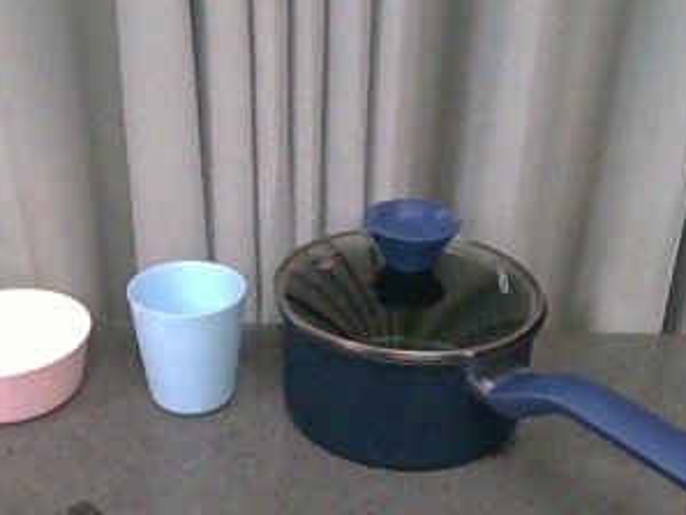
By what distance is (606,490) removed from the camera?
0.54m

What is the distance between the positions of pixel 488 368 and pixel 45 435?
0.28m

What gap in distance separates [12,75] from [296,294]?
232 millimetres

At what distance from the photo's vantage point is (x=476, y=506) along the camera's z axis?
526 mm

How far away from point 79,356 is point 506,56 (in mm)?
353

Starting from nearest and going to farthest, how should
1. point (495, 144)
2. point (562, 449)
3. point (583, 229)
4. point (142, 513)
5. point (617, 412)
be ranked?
point (617, 412)
point (142, 513)
point (562, 449)
point (495, 144)
point (583, 229)

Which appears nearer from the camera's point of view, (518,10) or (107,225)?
(518,10)

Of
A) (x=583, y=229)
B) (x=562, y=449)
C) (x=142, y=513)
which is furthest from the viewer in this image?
(x=583, y=229)

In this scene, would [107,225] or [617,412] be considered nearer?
[617,412]

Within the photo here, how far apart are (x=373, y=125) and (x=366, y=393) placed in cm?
21.5

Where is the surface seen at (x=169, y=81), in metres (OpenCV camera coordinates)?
(-0.114, -0.115, 0.613)

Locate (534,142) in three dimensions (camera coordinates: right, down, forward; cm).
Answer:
(13.6, -8.1, 67.2)

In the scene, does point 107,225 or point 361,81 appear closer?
point 361,81

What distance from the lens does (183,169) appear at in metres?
0.65

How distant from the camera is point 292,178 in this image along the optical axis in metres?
0.68

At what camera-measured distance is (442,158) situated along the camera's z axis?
70.7cm

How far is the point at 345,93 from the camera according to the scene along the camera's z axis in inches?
25.30

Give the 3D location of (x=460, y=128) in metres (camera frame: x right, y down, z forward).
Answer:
(0.086, -0.094, 0.695)

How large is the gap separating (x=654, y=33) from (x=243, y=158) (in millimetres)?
291

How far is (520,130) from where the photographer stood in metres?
0.66

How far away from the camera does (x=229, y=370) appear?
0.60 m

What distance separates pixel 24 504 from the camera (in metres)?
0.51

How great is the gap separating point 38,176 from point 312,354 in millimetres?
238
